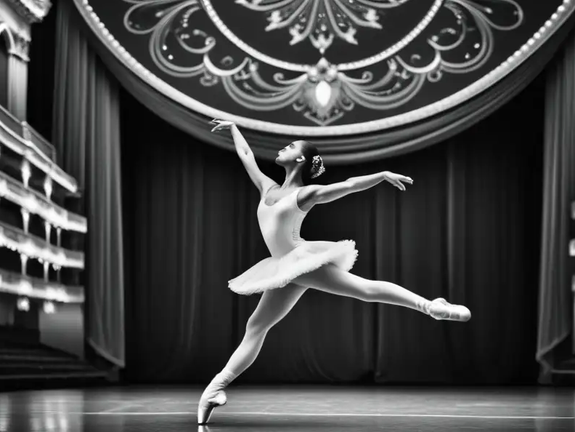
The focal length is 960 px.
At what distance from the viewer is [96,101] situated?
10.6 m

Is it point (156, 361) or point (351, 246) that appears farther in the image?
point (156, 361)

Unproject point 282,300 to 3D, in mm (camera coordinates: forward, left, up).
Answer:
(3915, 19, -344)

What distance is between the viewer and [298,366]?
11023mm

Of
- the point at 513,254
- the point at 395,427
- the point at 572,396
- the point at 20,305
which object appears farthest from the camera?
the point at 513,254

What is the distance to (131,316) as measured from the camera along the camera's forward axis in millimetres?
11180

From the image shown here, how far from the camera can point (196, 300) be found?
36.3 feet

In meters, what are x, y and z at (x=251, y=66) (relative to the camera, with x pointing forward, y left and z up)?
(10.24, 0.38, 1.58)

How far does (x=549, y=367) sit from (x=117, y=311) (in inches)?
181

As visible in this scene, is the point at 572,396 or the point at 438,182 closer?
the point at 572,396

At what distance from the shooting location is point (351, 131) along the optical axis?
10.3 meters

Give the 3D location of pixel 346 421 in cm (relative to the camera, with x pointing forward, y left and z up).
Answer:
(410, -25, -87)

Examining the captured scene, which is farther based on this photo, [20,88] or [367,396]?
[20,88]

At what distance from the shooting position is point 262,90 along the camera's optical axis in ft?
33.8

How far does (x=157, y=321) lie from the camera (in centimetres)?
1114

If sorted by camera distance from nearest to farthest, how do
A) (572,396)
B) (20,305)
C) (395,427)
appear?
(395,427) → (572,396) → (20,305)

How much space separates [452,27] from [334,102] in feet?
4.79

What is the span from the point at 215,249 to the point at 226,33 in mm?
2586

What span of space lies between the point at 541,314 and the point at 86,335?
4.75 m

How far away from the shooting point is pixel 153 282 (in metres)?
11.2

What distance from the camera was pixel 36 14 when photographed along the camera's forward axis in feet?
32.5

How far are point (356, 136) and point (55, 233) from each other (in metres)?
3.41

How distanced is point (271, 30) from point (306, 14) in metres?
0.40
